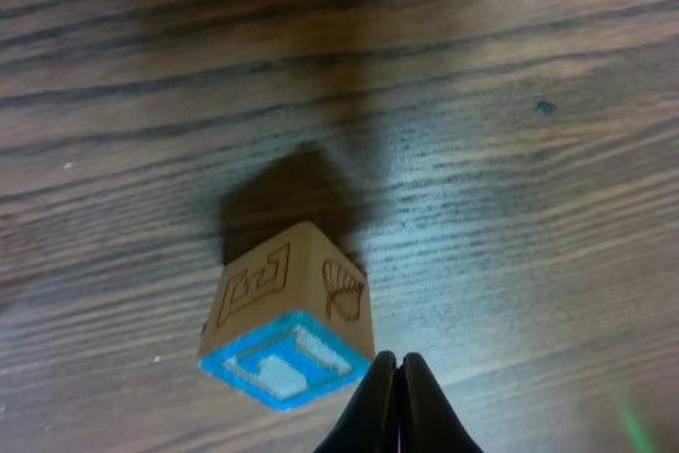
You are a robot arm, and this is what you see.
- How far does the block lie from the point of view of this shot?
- about 8.7cm
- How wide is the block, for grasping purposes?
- about 4.6cm
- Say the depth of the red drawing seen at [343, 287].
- about 10.5cm
